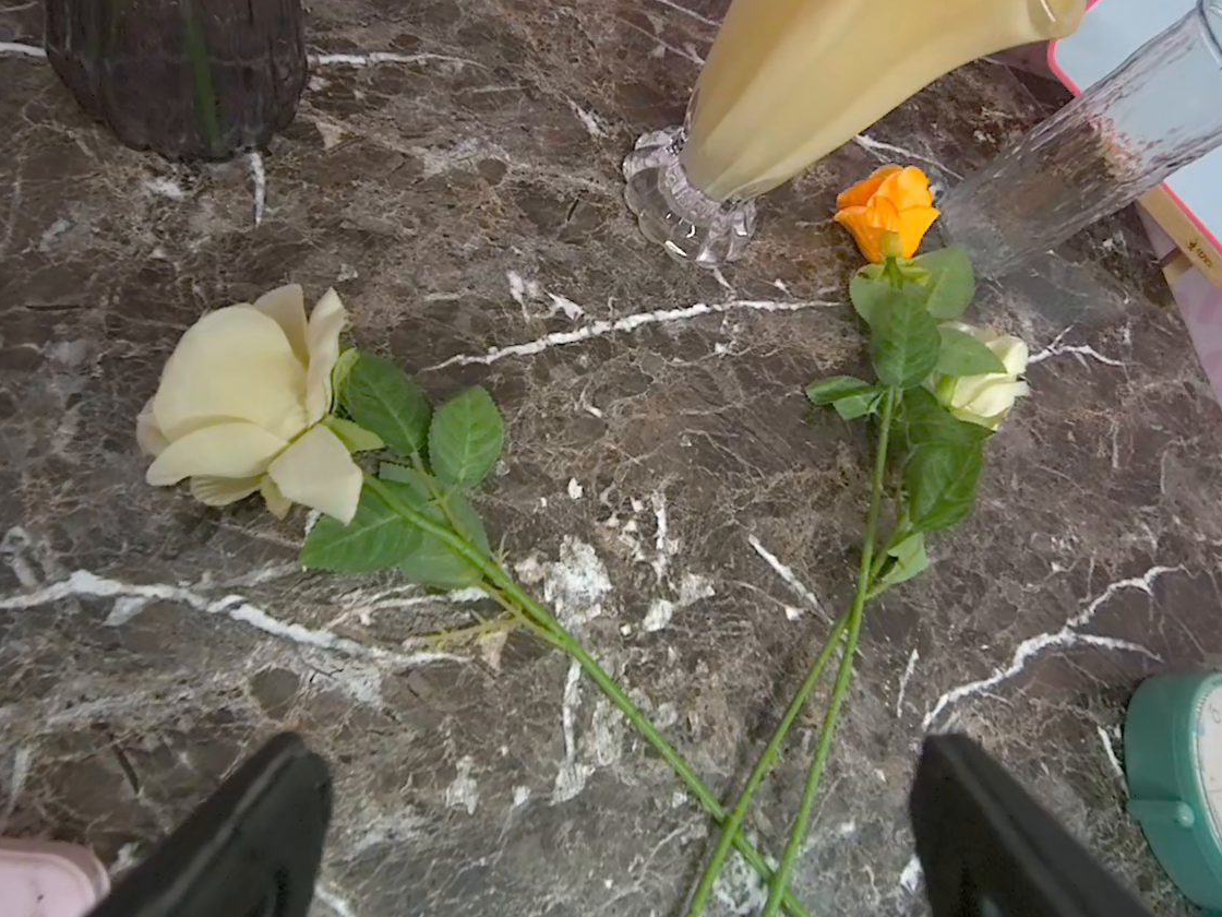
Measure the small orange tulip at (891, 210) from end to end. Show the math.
Physical span ≈ 5.4 cm
Opposite edges: (865, 179), (919, 244)
Apparent span = √((919 - 865)² + (244 - 179)²) = 85 px
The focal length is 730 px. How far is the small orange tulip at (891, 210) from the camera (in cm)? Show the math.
Depth = focal length × physical span / apparent span = 730 × 5.4 / 85 = 46.4 cm
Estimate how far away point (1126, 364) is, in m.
0.612
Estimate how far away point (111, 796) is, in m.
0.245
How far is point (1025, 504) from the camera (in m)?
0.493
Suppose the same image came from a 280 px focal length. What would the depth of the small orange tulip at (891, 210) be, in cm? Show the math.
Depth = focal length × physical span / apparent span = 280 × 5.4 / 85 = 17.8 cm
